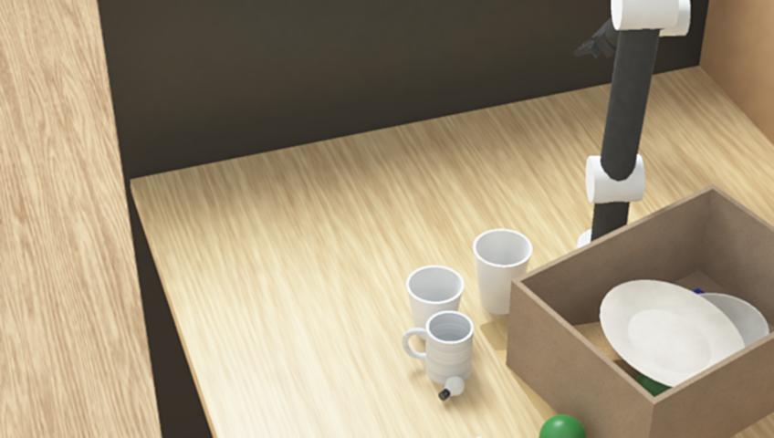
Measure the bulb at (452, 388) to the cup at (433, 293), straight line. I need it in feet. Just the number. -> 0.6
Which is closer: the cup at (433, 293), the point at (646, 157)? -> cup at (433, 293)
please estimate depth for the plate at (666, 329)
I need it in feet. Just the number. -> 7.0
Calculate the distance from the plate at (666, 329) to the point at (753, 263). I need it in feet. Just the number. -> 0.7
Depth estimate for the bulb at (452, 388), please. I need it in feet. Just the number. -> 7.0
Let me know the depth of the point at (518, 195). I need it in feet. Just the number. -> 8.3
